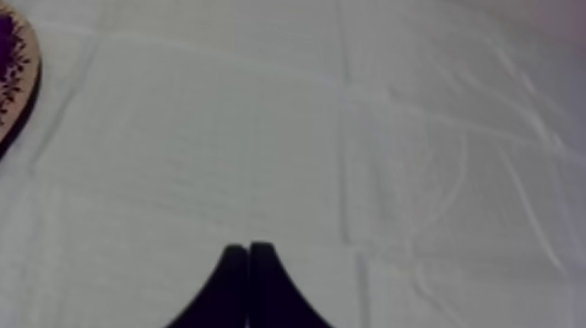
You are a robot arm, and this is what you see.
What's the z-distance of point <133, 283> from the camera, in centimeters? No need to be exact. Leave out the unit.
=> 26
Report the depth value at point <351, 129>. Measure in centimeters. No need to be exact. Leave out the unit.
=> 41
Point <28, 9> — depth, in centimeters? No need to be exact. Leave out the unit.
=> 39
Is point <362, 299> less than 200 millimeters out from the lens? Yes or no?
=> No.
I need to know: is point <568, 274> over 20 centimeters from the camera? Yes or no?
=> Yes.
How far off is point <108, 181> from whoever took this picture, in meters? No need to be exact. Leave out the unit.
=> 0.30
